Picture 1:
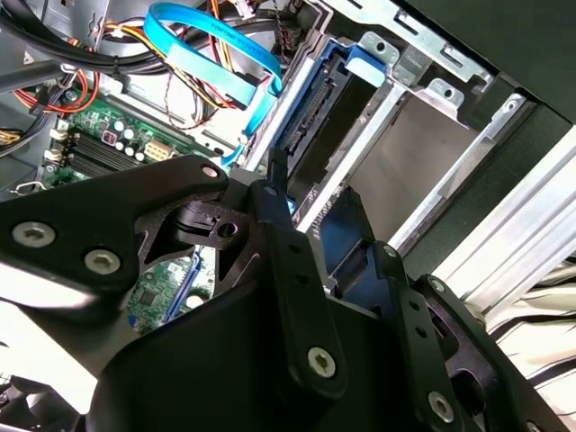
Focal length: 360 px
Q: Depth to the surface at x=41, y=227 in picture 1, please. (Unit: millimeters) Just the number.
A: 65
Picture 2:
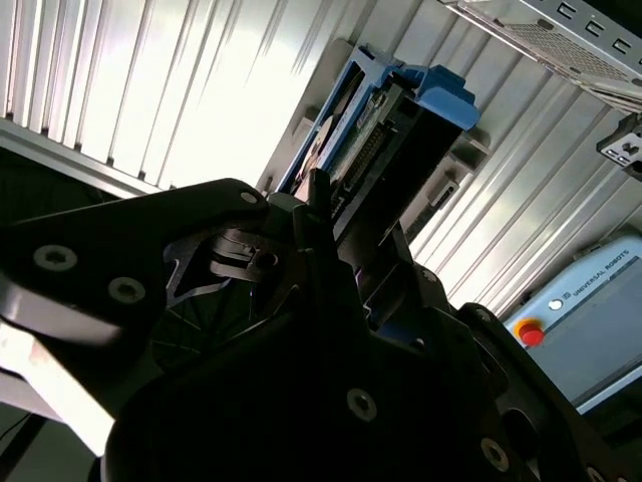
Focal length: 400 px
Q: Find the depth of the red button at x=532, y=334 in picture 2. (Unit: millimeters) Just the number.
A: 520
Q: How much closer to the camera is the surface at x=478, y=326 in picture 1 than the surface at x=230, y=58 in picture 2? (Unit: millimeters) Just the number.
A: 308
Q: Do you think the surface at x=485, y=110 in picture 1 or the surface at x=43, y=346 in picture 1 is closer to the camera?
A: surface at x=43, y=346 in picture 1
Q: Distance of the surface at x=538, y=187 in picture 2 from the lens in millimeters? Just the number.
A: 477
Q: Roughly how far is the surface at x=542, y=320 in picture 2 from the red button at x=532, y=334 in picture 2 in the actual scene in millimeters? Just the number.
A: 26
